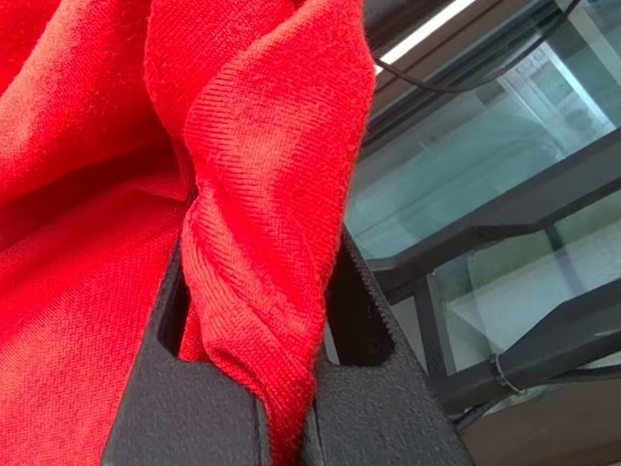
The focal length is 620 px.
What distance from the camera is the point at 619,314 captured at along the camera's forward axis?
23.4cm

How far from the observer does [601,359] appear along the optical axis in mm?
242

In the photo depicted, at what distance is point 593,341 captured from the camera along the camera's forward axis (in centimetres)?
23.6

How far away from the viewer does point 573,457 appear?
2.762 feet

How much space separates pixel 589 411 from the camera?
2.723ft

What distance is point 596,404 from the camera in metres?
0.82

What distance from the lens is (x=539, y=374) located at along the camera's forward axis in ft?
0.82

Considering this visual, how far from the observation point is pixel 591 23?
59.04 inches

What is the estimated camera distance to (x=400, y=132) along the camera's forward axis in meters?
1.75
